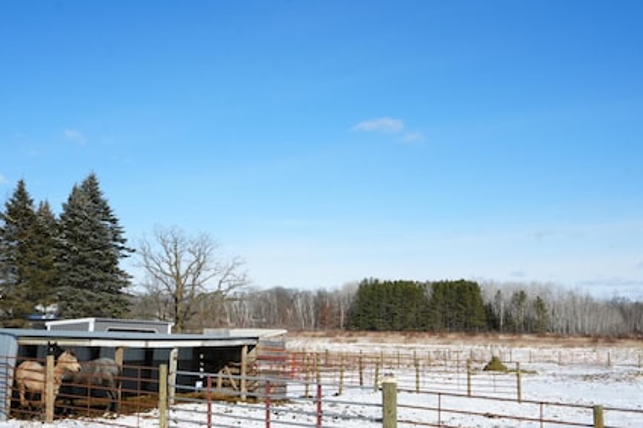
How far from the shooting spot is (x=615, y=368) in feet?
136

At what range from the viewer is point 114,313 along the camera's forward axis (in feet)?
134

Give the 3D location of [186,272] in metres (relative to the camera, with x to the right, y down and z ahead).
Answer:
(-10.09, 4.42, 45.91)

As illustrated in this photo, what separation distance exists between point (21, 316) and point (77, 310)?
14.3 ft

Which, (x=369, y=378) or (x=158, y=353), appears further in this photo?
(x=369, y=378)

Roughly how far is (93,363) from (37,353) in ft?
12.7

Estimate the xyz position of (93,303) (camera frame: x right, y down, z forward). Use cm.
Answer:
(-1495, 585, 3978)

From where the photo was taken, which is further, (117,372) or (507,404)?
(507,404)

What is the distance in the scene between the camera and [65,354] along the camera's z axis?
52.4ft

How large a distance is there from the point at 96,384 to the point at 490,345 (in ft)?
165

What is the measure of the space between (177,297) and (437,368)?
19090mm

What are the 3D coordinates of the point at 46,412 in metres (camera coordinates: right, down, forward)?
(-6.30, 4.53, 13.85)

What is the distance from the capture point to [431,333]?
3018 inches

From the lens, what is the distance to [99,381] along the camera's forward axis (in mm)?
17201

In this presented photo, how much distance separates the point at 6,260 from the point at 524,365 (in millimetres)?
34112

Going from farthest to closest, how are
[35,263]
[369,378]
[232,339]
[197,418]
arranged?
[35,263], [369,378], [232,339], [197,418]

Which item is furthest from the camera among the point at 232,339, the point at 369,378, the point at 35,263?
the point at 35,263

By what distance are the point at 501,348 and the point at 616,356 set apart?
419 inches

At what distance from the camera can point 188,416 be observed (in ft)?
53.4

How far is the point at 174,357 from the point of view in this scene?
1587 centimetres

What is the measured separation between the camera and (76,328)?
24.1m

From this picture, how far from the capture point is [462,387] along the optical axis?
27860 mm

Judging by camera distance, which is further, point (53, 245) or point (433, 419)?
point (53, 245)
